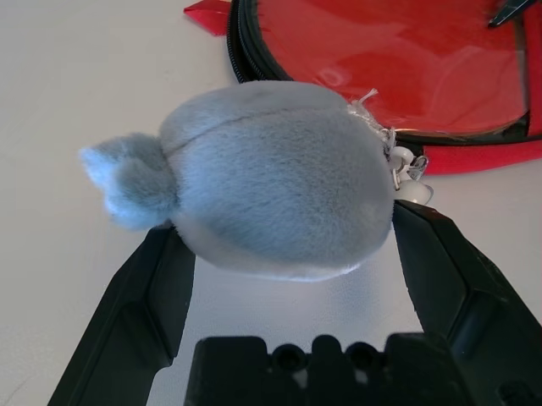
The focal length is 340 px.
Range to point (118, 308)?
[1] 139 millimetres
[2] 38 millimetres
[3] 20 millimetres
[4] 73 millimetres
4

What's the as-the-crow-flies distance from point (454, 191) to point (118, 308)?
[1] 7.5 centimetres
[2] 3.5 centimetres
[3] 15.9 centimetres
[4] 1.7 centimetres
3

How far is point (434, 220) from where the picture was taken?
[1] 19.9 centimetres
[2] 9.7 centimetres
2

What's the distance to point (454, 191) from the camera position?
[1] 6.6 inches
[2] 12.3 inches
1

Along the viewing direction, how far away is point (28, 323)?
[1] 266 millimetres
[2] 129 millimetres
2

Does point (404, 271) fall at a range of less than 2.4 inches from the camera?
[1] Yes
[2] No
2

